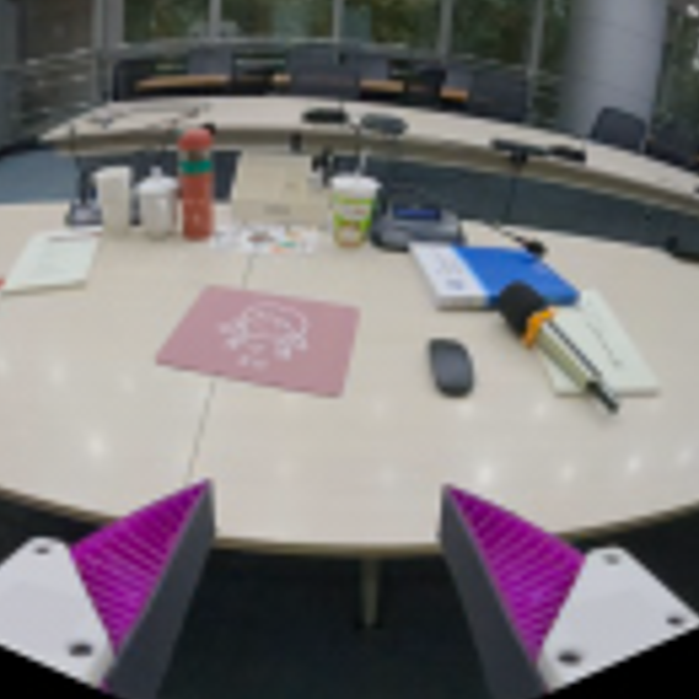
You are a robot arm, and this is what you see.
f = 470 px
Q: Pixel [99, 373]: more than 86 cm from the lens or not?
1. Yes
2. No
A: 2
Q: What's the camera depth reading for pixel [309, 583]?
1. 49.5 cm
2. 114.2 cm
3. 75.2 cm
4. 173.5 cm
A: 2
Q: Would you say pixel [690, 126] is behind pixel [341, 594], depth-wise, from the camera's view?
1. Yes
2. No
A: 1
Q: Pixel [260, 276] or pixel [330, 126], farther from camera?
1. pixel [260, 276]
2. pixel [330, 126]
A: 2
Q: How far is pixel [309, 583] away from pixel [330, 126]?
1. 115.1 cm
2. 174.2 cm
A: 2
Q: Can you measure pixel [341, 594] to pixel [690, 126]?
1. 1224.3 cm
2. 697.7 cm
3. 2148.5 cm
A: 2
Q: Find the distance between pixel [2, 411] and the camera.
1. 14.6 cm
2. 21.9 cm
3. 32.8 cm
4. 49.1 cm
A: 4
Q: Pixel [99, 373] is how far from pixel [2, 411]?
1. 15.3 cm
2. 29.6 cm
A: 1
